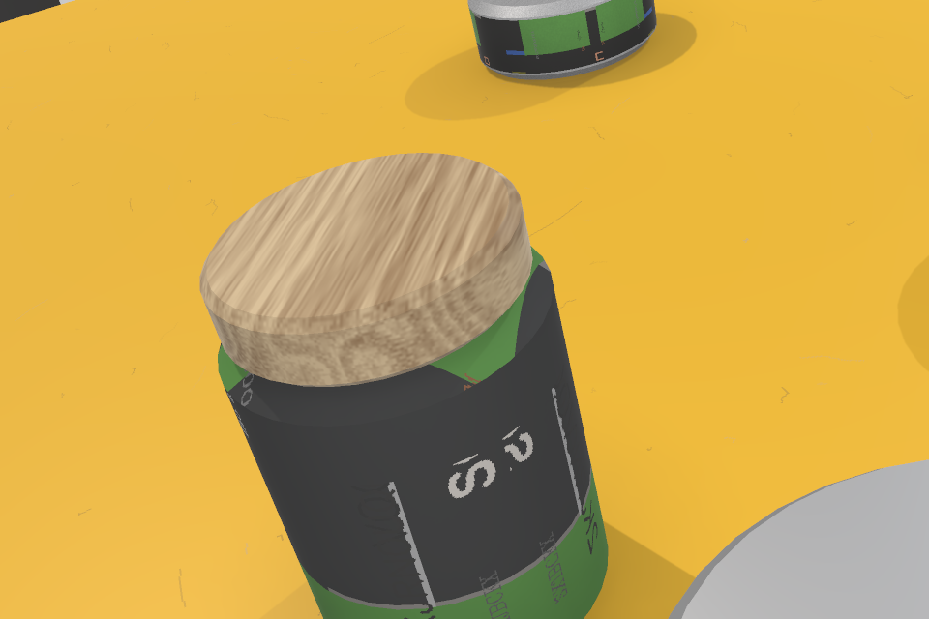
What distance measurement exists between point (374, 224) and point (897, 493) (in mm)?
118

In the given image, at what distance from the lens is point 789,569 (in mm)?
110

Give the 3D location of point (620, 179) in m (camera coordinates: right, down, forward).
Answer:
(0.058, -0.048, 0.410)

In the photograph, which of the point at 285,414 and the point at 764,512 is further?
the point at 764,512

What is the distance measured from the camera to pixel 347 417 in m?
0.193

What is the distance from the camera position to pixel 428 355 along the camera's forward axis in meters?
0.191

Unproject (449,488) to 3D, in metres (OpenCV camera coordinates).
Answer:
(-0.003, 0.033, 0.203)

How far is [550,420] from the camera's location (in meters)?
0.213

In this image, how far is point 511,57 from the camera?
1.642 feet

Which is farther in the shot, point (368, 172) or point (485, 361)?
point (368, 172)

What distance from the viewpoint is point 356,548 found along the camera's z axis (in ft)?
0.696

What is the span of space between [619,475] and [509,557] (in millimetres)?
72

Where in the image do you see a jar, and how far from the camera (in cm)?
(409, 393), 19.3 cm

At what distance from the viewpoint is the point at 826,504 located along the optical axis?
0.116m

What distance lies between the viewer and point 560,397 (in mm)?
216

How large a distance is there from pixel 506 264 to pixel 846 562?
98mm

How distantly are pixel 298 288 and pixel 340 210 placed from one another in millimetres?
27

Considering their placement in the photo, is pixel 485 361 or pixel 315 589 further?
pixel 315 589
